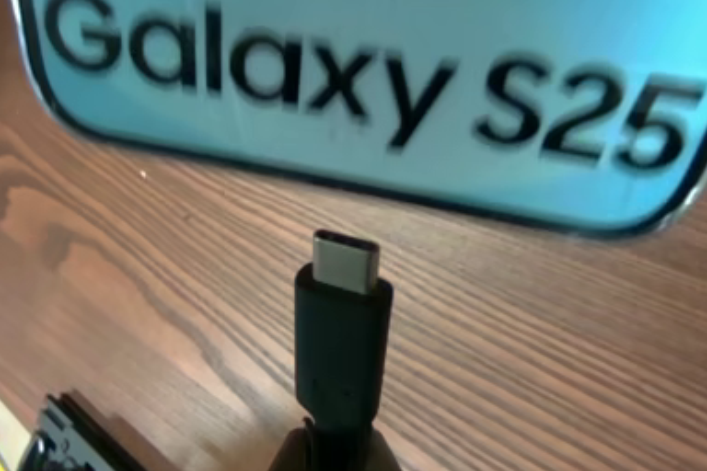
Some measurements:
To slide the phone horizontally in the image until it touches the black plug, which way does the phone move, right or left?
Answer:
left
A robot computes the horizontal offset from the black plug to the phone in image pixels, with x increasing rightward. Is that offset negative or positive?
Answer:
positive
Suppose the phone and the black plug traded spots. Would the phone then be nearer the camera than the black plug?
Answer:
no
Someone says the black plug is nearer to the camera than the phone. Are they right?
Answer:
no
